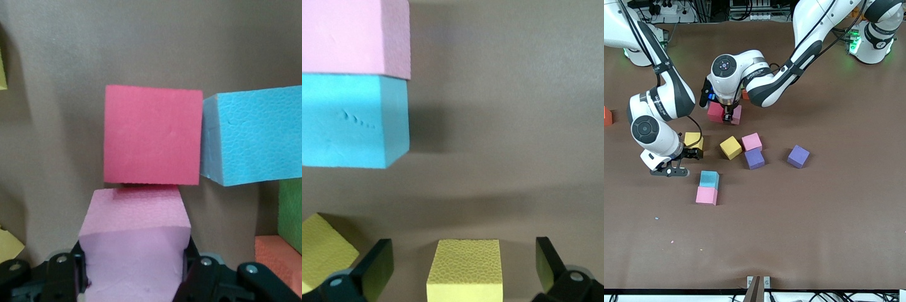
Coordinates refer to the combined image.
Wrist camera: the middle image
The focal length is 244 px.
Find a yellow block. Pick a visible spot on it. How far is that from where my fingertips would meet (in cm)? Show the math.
Where the fingertips would meet: pixel (464, 240), depth ~ 16.4 cm
Yellow block: pixel (464, 271), depth ~ 20.5 cm
Ahead = object depth - fingertip depth = 20.5 - 16.4 = 4.1 cm
Right of the fingertips ~ -0.3 cm
Down from the fingertips ~ 4.1 cm
Total distance = sqrt(ahead**2 + right**2 + down**2) = sqrt(4.1**2 + (-0.3)**2 + 4.1**2) = 5.8 cm
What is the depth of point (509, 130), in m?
0.22
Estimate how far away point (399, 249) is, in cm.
24.6
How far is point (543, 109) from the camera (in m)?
0.21
